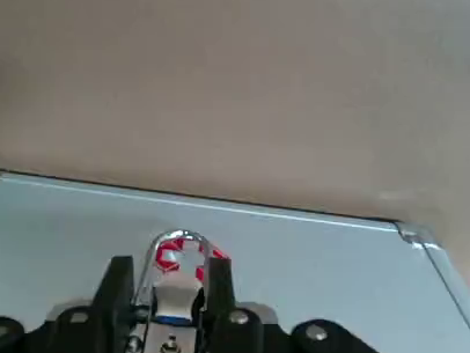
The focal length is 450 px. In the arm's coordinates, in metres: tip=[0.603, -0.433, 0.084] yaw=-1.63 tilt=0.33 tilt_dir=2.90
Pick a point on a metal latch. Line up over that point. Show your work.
Metal latch: pixel (174, 331)
Going straight down, the gripper lands at: (172, 281)
Error right in the picture ≈ 0.002 m
Error up in the picture ≈ -0.002 m
Picture right, in the arm's axes = (cos(yaw), sin(yaw)) = (cos(-1.63), sin(-1.63)) = (-0.059, -0.998)
Picture up, in the arm's axes = (-sin(yaw), cos(yaw)) = (0.998, -0.059)
Move = error right × picture right + error up × picture up = 0.002 × (-0.059, -0.998) + (-0.002) × (0.998, -0.059) = (-0.002, -0.002) m
Target = tip + move = (0.603, -0.433) + (-0.002, -0.002) = (0.601, -0.435) m
Distance to move = √((-0.002)² + (-0.002)²) = 0.003 m
Lined up to begin with (within 0.02 m)? 0.003 < 0.02, so yes
